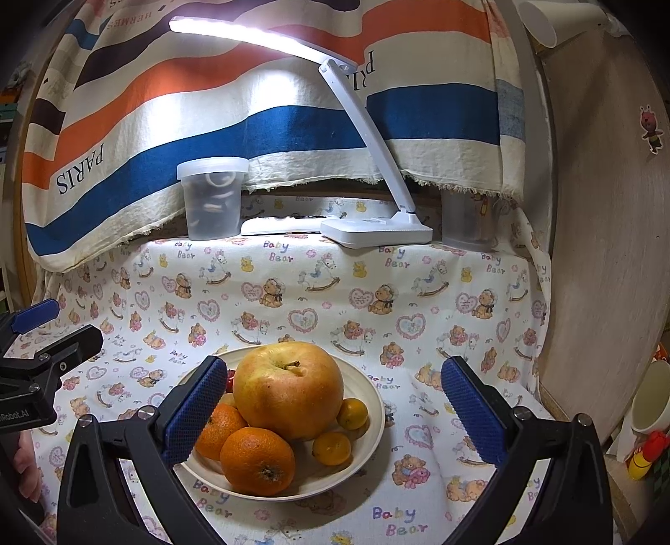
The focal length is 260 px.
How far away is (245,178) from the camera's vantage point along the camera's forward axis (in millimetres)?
337

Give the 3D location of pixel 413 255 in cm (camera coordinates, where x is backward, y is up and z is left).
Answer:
(-28.4, 3.2, -8.9)

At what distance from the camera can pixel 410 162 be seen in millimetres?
265

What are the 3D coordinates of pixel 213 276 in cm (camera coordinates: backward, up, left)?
(-30.0, 0.9, 15.4)

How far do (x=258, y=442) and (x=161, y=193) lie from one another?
0.337m

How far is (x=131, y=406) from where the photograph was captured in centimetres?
18.5

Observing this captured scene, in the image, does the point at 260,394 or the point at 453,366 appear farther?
the point at 260,394

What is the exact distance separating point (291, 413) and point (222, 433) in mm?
57

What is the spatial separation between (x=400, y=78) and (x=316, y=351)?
0.296 m

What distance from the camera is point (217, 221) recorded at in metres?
0.304

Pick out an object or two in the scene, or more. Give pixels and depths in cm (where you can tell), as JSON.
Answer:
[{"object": "large yellow-red apple", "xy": [288, 390], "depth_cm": 15.5}, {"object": "mug", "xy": [648, 402]}, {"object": "cream bowl", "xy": [372, 424], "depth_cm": 19.0}, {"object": "wooden panel", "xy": [606, 251]}]

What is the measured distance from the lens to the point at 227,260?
0.294m

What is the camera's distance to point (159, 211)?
29.4 cm

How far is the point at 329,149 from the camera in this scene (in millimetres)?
342

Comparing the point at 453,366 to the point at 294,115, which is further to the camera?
the point at 294,115

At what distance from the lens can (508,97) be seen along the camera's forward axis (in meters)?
0.160

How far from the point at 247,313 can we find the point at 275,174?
184 millimetres

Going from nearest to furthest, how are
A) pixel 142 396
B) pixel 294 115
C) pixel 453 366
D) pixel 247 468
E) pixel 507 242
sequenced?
pixel 453 366
pixel 247 468
pixel 142 396
pixel 294 115
pixel 507 242
